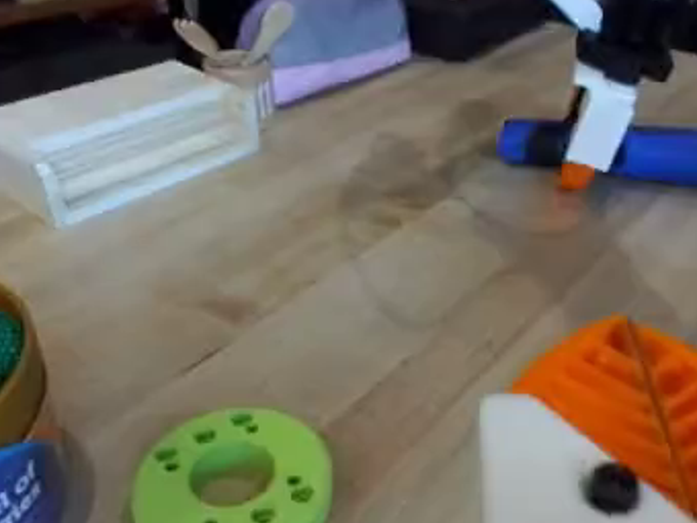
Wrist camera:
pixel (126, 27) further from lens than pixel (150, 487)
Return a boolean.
true
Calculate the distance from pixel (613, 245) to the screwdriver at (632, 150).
0.107 meters
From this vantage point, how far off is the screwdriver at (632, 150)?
0.595 meters
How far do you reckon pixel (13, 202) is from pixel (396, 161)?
0.303 meters
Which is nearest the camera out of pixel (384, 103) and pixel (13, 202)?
pixel (13, 202)
